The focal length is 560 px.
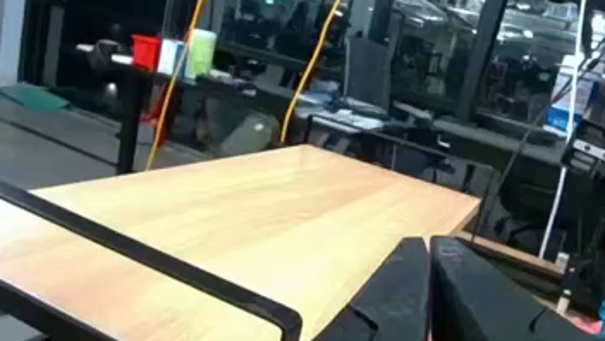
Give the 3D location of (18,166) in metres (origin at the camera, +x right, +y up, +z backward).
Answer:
(-1.487, 0.023, -3.082)

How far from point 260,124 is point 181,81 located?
0.396 metres

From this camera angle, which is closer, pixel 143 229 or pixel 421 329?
pixel 421 329

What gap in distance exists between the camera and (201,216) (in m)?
0.339

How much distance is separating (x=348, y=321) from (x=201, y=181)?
342 mm

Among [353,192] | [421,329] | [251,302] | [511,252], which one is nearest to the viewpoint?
[421,329]

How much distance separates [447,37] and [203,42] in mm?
1489

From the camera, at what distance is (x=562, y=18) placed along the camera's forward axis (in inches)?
109.34

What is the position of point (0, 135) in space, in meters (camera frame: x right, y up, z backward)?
(-1.801, 0.212, -3.525)

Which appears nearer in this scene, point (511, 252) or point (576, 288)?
point (576, 288)

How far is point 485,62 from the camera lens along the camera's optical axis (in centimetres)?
120.9

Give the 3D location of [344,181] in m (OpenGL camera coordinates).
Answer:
(0.038, -0.010, -0.494)

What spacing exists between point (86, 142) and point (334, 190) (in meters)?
3.514

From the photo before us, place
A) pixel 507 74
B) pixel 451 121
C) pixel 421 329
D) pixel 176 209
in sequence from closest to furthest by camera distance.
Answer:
pixel 421 329 < pixel 176 209 < pixel 451 121 < pixel 507 74

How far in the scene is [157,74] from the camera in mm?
2437

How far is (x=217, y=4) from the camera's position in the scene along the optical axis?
377.5cm

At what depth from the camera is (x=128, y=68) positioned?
2497mm

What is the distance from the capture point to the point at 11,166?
305.8 centimetres

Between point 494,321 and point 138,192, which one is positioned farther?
point 138,192

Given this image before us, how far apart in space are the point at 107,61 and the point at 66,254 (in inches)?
96.63

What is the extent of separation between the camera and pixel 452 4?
3192 mm

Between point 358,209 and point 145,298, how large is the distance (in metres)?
0.216

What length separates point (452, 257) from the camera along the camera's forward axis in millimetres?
92
